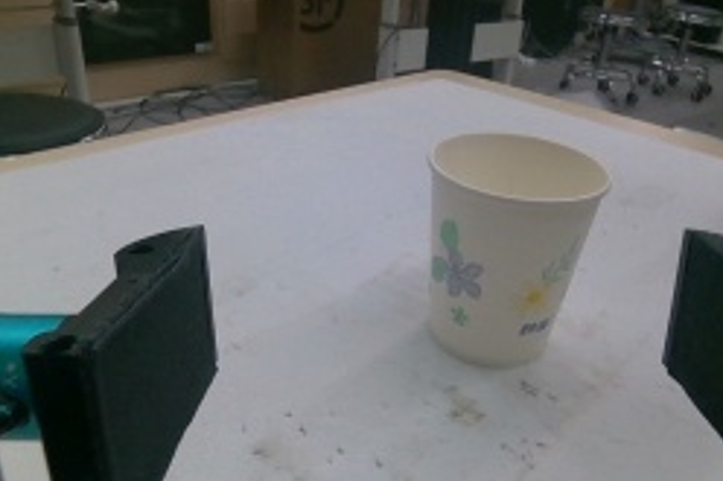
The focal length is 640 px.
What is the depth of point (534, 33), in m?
4.210
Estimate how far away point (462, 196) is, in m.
0.224
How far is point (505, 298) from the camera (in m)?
0.243
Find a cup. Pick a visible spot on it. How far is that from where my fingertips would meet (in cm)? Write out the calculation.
Where the fingertips would meet: pixel (439, 300), depth ≈ 11.4 cm
Cup: pixel (520, 179), depth ≈ 27.6 cm
Forward = object depth − fingertip depth = 27.6 − 11.4 = 16.2 cm
Right of the fingertips ≈ 4.9 cm
Down from the fingertips ≈ -4.2 cm
Straight-line distance = √(forward² + right² + down²) = √(16.2² + 4.9² + (-4.2)²) = 17.4 cm
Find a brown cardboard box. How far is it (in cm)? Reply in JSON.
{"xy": [319, 1], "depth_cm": 256.0}
